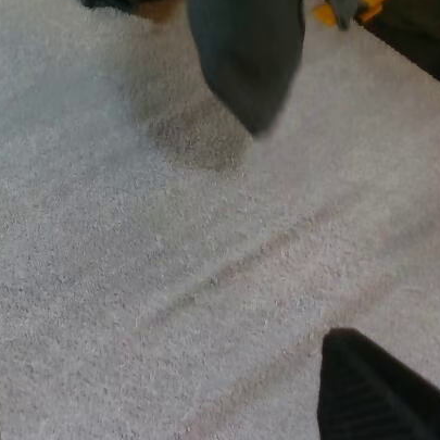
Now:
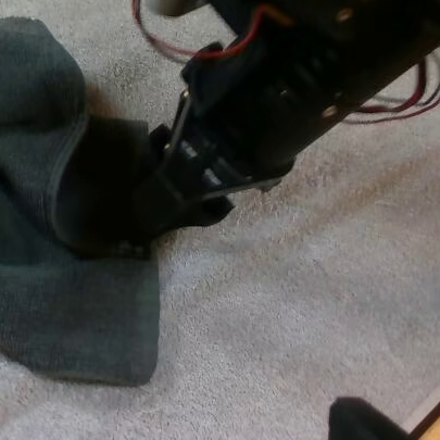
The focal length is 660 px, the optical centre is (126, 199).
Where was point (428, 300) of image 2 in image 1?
out of view
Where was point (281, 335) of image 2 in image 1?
out of view
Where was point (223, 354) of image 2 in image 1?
out of view
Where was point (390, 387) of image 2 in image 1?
out of view
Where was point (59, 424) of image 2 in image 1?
out of view
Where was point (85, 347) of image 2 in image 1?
out of view
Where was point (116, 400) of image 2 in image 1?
out of view
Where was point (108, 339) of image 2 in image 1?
out of view
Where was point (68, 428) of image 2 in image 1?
out of view
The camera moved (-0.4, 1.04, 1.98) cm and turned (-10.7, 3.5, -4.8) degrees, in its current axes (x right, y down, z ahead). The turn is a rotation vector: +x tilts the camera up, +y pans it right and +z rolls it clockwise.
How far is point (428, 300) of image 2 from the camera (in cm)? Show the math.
Same point in image 1: out of view, so can't triangulate
Depth ≈ 42.8 cm
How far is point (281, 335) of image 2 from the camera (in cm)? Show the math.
Same point in image 1: out of view, so can't triangulate
Depth ≈ 39.0 cm
